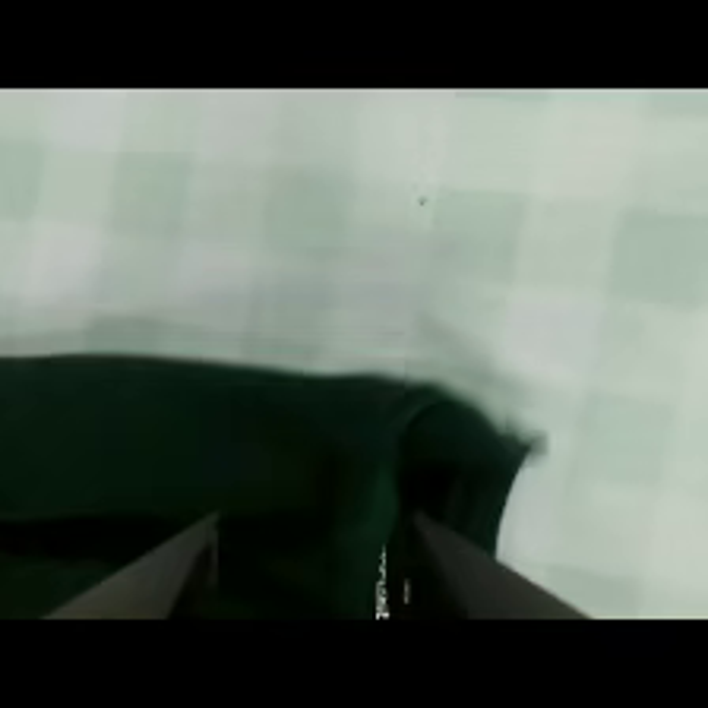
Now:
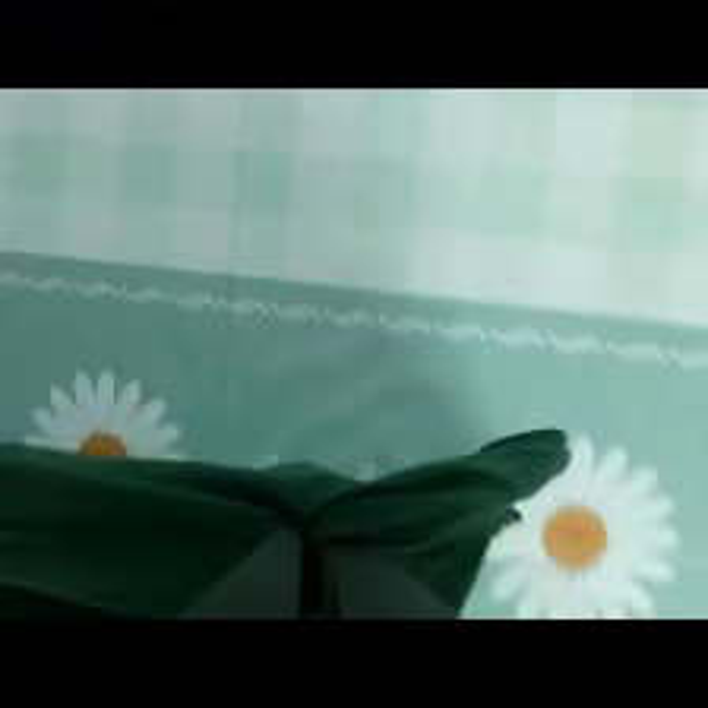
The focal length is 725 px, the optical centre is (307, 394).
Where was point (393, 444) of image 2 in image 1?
out of view
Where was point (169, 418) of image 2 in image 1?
out of view
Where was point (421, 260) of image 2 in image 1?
out of view
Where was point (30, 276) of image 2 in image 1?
out of view
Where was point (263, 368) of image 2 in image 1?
out of view
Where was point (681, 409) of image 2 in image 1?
out of view
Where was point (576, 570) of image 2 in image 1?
out of view
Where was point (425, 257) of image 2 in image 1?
out of view
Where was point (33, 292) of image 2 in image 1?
out of view
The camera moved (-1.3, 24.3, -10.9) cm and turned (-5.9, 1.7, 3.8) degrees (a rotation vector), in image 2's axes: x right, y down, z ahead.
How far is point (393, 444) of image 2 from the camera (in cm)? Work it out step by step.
Same point in image 1: out of view, so can't triangulate
Estimated depth: about 46.6 cm
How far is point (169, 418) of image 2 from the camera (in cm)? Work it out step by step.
Same point in image 1: out of view, so can't triangulate
Estimated depth: about 48.7 cm
